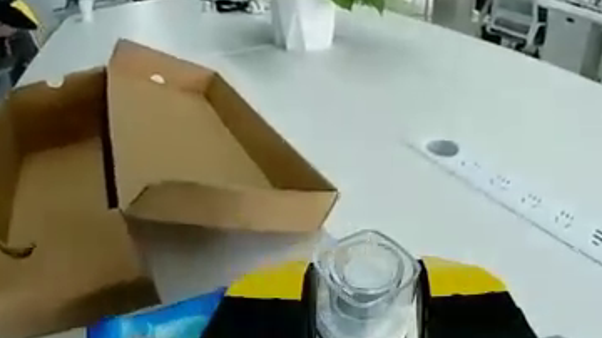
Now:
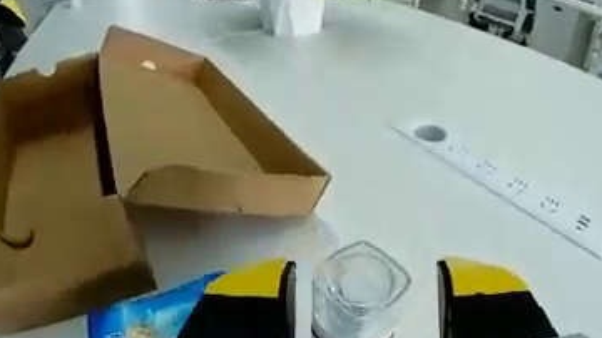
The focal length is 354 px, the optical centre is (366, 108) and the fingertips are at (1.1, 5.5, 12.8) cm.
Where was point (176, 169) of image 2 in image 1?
[178, 185]
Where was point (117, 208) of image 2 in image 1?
[119, 222]
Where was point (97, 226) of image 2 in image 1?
[100, 239]
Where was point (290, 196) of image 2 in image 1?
[298, 212]
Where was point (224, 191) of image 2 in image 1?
[229, 207]
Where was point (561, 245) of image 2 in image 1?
[575, 260]
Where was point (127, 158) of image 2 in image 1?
[131, 170]
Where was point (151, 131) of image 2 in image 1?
[156, 144]
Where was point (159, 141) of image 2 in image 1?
[164, 154]
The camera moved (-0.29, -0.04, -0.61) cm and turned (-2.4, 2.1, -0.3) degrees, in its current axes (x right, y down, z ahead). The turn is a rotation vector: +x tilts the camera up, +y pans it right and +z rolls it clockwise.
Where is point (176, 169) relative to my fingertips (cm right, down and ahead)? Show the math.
Same point in image 1: (178, 185)
Lens distortion: noticeable, but triangulation still works here
Without the rotation = (178, 185) rotated by (2.4, -2.1, 0.3) degrees = (162, 170)
Parallax in x = 162 - 176 = -14 px
Pixels from centre = 162 - 366 = -204 px
Depth = (focal length × move right - pixels from centre × move ahead) / parallax = (354 × (-0.29) - (-204) × (-0.61)) / (-14) = (-102.66 - 124.44) / (-14) = -227.1 / (-14) = 16.2 cm
Right of the camera ≈ -9.8 cm
Down from the camera ≈ 3.2 cm
From the fingertips = (right, down, depth) - fingertips = (-9.8, 3.2, 16.2) - (1.1, 5.5, 12.8) = (-10.9, -2.3, 3.4) cm
If I closed now, would that point be between the fingertips? no
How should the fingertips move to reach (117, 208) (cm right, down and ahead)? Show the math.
Same point in image 1: (119, 222)
Lens distortion: too large to triangulate
Depth ≈ 15.8 cm
Right of the camera ≈ -14.1 cm
Down from the camera ≈ 5.7 cm
From the fingertips = (right, down, depth) - fingertips = (-14.1, 5.7, 15.8) - (1.1, 5.5, 12.8) = (-15.2, 0.2, 3.0) cm
If I closed now, would that point be between the fingertips? no
